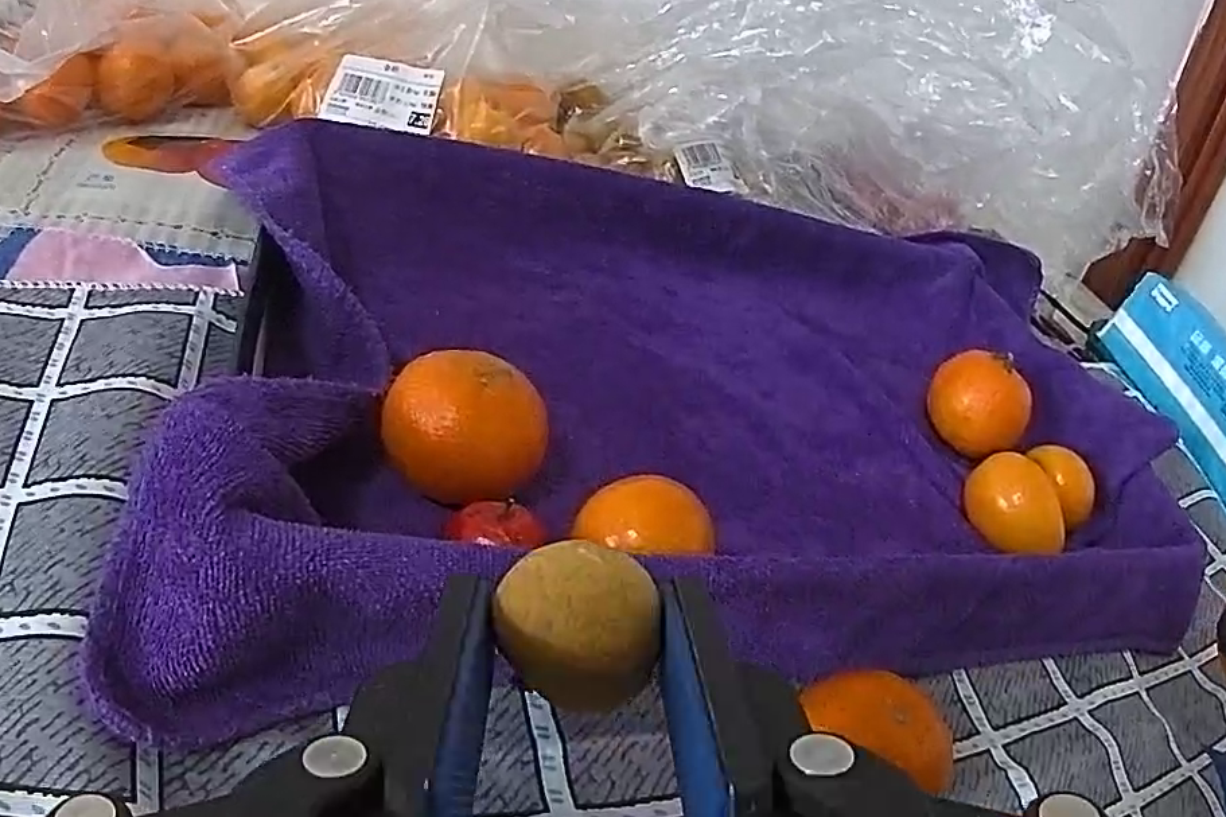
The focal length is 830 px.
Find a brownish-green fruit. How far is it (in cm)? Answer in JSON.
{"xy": [575, 617], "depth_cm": 10.7}
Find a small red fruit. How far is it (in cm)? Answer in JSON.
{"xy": [493, 520], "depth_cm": 17.5}
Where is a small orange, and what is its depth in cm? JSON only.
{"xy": [867, 708], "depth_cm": 15.9}
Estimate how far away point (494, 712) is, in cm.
16.5
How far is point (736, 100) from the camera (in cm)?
36.6
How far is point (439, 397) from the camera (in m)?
0.19
